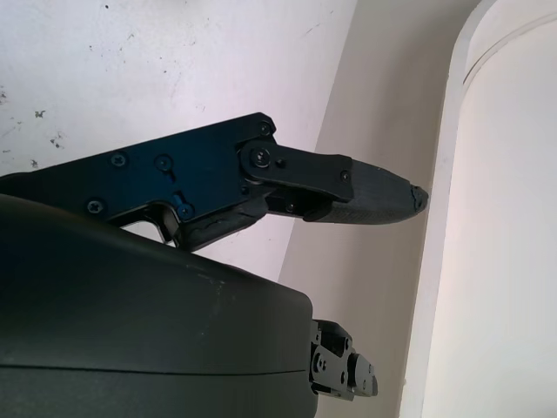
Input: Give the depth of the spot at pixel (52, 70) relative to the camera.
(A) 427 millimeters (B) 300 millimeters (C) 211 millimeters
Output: C
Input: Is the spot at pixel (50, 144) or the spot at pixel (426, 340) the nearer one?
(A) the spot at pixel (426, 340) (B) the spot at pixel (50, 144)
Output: B
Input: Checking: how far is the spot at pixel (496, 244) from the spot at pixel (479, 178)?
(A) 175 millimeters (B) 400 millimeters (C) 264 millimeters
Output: A
